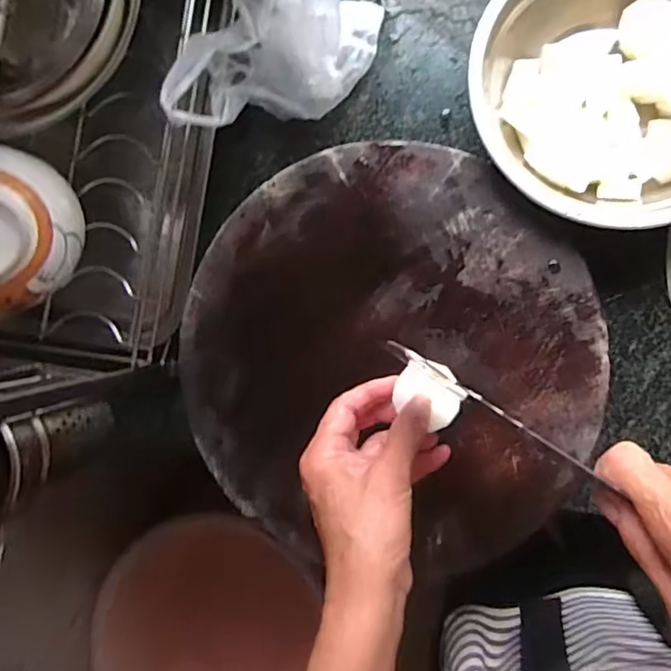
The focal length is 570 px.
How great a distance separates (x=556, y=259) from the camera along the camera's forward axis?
39.6cm

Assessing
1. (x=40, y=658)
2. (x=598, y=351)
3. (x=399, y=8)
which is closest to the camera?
(x=598, y=351)

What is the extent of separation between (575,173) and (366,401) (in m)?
0.229

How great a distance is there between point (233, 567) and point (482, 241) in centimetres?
81.7

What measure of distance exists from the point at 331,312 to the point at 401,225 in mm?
84

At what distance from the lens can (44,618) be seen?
906 millimetres

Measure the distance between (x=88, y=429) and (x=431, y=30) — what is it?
0.398 m

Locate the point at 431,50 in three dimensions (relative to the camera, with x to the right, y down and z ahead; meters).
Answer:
(0.082, -0.243, 0.443)

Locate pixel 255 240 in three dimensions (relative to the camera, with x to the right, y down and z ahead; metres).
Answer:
(-0.060, -0.077, 0.441)

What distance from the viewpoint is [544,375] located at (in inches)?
15.78

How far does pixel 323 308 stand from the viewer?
1.425ft

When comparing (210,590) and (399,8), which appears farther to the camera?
(210,590)

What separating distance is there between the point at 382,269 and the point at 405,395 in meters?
0.095

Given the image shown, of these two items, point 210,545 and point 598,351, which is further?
point 210,545

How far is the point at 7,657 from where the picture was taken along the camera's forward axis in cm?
86.4

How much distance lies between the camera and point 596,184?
0.400 m

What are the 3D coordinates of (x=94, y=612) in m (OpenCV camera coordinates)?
(-0.344, 0.390, 0.959)

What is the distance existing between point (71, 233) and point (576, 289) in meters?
0.367

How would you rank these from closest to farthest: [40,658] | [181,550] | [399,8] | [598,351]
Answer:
[598,351]
[399,8]
[40,658]
[181,550]

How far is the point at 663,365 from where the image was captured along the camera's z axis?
0.422 meters

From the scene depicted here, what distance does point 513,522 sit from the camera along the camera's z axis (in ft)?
1.355

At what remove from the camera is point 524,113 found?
407 mm
